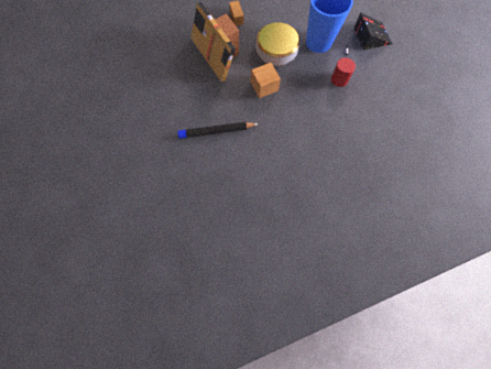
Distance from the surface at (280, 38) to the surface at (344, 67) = 14 cm
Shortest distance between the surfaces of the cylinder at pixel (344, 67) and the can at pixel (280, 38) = 8 cm
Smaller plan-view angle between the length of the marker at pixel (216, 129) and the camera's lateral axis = 9°
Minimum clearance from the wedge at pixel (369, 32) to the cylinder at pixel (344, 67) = 7 cm
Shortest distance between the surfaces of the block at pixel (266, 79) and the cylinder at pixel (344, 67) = 11 cm
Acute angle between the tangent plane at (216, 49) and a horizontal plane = 74°
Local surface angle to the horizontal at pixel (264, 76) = 0°
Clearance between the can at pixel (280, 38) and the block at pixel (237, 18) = 5 cm
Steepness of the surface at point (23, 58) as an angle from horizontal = 0°
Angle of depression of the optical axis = 71°
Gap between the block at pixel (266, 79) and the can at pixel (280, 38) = 2 cm
